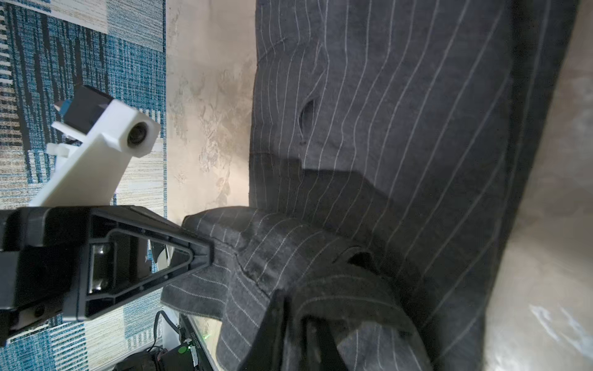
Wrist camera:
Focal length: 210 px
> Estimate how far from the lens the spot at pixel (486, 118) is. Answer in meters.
0.088 meters
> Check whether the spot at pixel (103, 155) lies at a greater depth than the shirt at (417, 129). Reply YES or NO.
YES
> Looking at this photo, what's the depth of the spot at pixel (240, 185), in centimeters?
28.2 centimeters
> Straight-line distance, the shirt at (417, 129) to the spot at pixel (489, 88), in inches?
1.2 inches
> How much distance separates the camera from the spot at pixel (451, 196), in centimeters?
10.2 centimeters
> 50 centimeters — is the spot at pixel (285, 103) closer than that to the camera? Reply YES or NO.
YES
